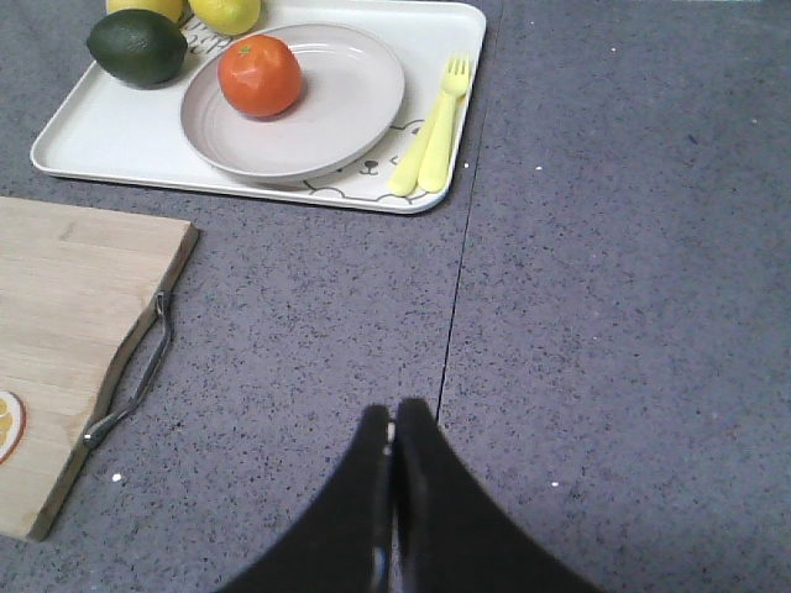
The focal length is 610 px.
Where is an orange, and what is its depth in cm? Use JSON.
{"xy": [260, 73], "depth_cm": 50.8}
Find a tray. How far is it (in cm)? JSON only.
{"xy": [114, 132], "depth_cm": 56.5}
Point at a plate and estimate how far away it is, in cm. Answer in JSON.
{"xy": [347, 108], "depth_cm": 55.3}
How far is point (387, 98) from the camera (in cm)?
55.4
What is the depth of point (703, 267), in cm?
42.8
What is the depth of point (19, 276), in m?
0.465
